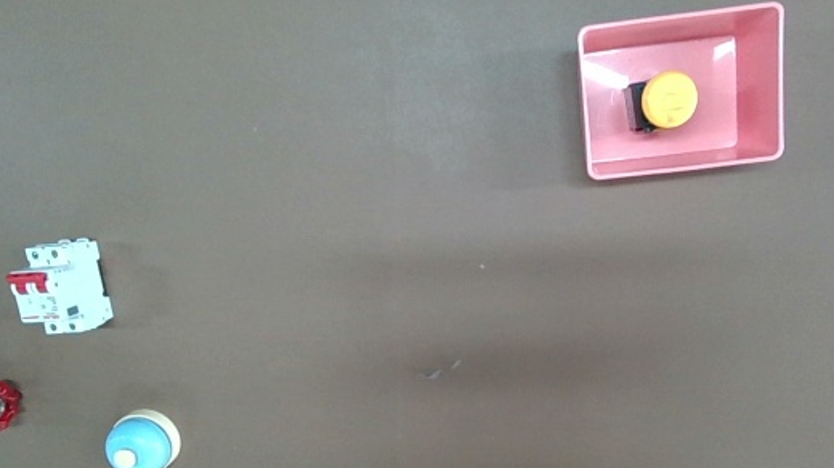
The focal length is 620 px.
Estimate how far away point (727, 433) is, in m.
0.584
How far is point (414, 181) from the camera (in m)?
0.538
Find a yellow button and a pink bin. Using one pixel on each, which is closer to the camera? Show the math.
Yellow button: pixel (669, 95), depth ~ 43.6 cm
Pink bin: pixel (727, 48), depth ~ 50.0 cm
Compare the depths: 43.6 < 50.0
Closer to the camera: yellow button
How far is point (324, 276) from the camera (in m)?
0.562
